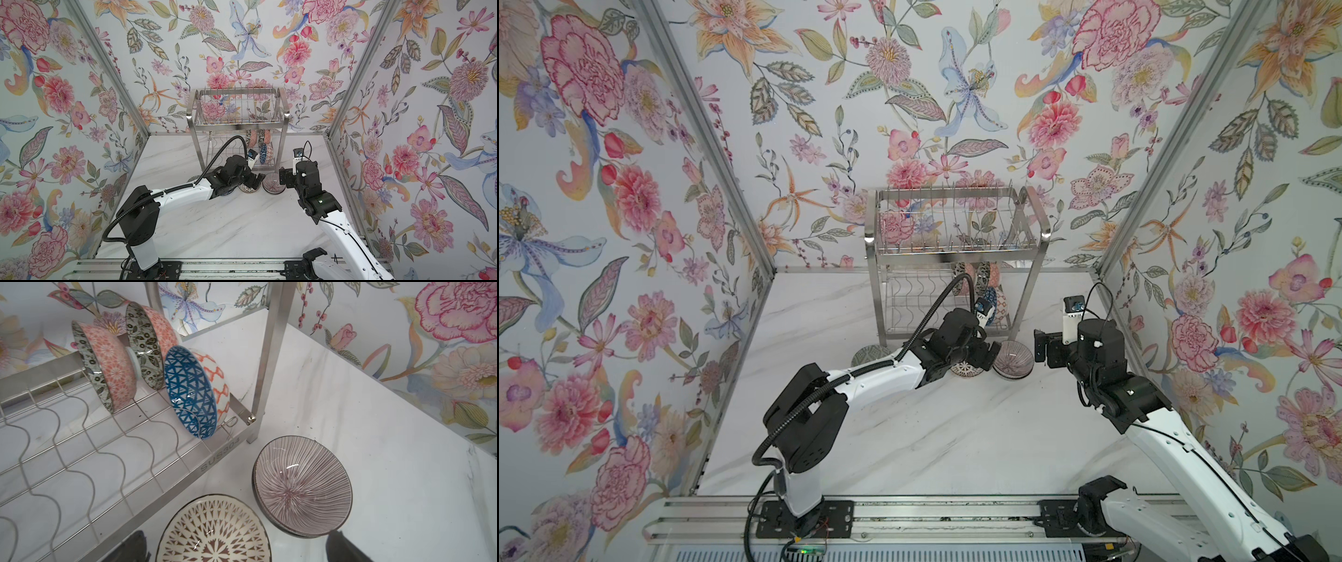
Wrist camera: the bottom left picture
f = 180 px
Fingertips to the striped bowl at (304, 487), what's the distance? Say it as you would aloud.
Nineteen centimetres.
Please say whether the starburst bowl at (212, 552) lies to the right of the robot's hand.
No.
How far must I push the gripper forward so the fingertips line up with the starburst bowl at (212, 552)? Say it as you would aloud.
Eight centimetres.
